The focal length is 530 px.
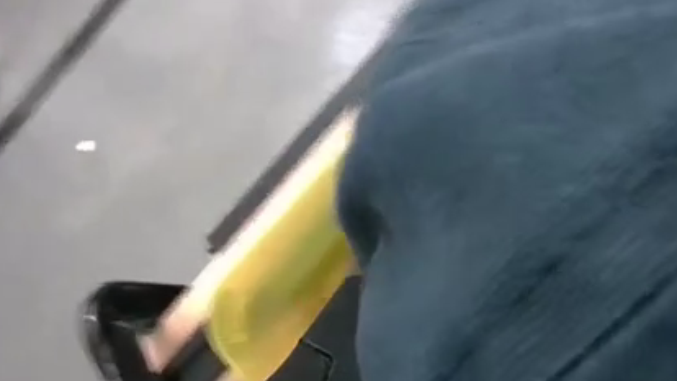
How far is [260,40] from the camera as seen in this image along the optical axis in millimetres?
1385

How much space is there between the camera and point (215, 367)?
0.798 ft

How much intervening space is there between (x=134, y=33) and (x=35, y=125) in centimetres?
41.4

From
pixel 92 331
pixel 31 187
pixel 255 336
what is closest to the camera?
pixel 255 336

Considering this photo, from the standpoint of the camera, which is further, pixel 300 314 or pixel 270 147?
pixel 270 147

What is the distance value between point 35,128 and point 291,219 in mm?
1654

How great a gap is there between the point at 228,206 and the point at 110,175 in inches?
15.34

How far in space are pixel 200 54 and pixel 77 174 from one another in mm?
482

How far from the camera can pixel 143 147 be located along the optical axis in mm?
1432

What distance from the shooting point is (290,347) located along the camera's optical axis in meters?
0.216

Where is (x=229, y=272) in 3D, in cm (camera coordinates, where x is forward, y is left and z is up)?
(21.2, 4.4, -3.3)

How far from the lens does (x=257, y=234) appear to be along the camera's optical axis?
21.3cm

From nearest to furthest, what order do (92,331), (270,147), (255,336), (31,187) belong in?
(255,336) → (92,331) → (270,147) → (31,187)

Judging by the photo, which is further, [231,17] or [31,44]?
[31,44]

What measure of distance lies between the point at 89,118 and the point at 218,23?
18.27 inches

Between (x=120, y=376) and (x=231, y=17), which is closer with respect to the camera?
(x=120, y=376)

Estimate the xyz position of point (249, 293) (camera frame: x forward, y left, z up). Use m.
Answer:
(0.214, 0.036, -0.042)

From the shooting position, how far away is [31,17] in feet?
5.639

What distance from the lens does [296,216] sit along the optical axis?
0.211 metres

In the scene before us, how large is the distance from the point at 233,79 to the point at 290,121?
0.216 meters

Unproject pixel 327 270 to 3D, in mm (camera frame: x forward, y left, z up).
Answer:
(236, 5, -36)

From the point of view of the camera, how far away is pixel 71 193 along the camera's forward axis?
148.3 cm

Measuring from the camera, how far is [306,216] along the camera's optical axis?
0.212 metres
